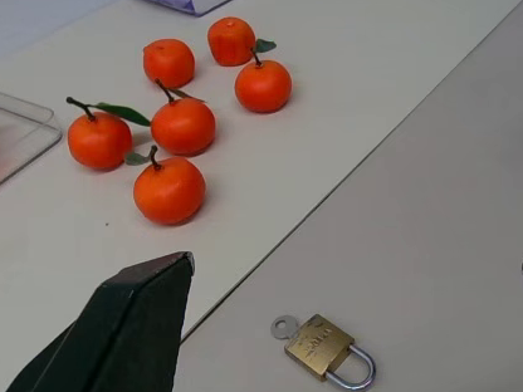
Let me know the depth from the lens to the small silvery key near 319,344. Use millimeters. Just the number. 221
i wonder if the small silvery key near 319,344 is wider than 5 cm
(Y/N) N
